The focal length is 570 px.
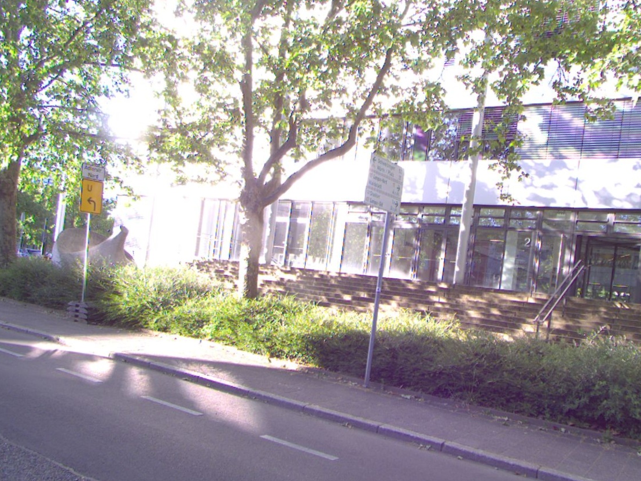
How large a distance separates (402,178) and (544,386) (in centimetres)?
385

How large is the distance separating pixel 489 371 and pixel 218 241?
20.3 meters

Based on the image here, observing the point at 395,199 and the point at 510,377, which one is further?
the point at 395,199

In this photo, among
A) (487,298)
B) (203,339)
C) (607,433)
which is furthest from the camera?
(487,298)

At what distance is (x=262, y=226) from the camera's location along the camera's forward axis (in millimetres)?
12560

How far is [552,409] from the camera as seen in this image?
7.54 meters

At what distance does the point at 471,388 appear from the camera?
8.30 meters

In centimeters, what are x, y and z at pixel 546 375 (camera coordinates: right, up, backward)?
(335, -192, -808)

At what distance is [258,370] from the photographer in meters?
9.78

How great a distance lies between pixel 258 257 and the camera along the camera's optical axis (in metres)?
12.1

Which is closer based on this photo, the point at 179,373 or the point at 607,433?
the point at 607,433

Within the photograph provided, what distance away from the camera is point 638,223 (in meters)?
20.9

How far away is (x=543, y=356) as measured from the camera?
29.7 ft

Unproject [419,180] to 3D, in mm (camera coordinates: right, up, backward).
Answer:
(4137, 2367, -23832)

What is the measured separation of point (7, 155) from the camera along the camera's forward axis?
59.5 feet

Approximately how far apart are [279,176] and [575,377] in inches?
281

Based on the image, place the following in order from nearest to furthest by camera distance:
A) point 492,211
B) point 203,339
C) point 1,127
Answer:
point 203,339 → point 1,127 → point 492,211

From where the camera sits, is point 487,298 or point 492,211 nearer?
point 487,298

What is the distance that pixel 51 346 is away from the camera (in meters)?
10.5

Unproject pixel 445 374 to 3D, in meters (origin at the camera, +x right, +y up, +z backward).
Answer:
(1.95, -2.01, -8.66)

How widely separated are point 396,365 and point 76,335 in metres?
6.52

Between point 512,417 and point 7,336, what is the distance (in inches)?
363

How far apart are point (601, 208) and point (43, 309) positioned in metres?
17.6
